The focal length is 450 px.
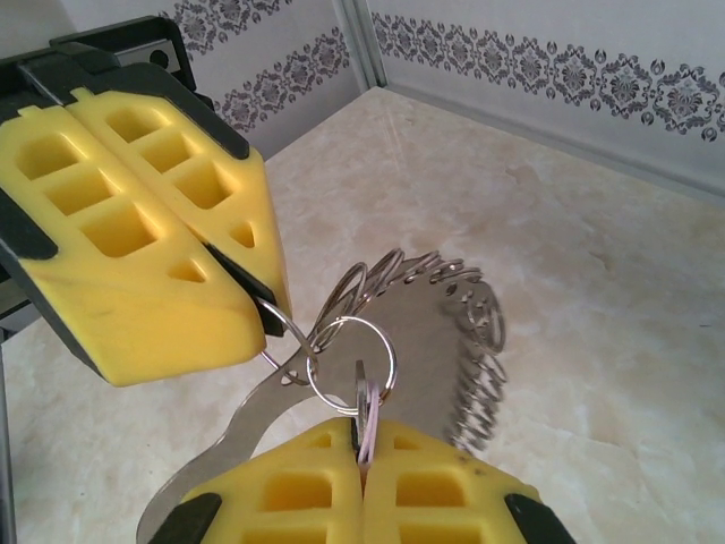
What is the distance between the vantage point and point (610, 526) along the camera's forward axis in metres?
0.29

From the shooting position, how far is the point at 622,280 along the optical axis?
403 millimetres

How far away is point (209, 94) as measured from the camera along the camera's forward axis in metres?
0.68

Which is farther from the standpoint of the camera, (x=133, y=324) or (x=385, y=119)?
(x=385, y=119)

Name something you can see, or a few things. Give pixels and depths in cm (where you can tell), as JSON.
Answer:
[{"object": "small split ring", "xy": [391, 360]}, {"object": "key", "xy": [368, 421], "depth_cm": 8.0}]

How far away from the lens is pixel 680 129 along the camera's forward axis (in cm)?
44.4

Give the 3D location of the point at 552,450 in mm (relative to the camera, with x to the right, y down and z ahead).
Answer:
(142, 130, 332)

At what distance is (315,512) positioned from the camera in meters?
0.06

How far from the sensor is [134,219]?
85 mm

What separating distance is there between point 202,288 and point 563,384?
35.1 cm

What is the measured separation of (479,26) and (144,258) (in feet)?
2.00

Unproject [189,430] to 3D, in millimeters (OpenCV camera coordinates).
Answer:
(-172, 152, 440)

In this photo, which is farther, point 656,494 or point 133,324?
point 656,494

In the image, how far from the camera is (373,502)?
0.06 metres

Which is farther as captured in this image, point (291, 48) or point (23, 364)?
point (291, 48)

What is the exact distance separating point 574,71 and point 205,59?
0.50 meters

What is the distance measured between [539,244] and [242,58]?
522mm

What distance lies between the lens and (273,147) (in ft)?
2.55
